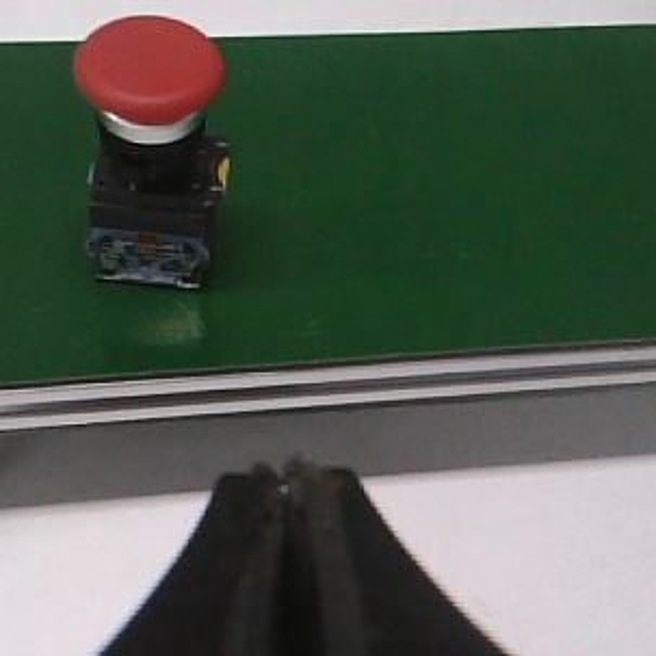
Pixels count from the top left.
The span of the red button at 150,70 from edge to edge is 3.7 centimetres.
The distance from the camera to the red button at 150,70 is 26.4 centimetres.
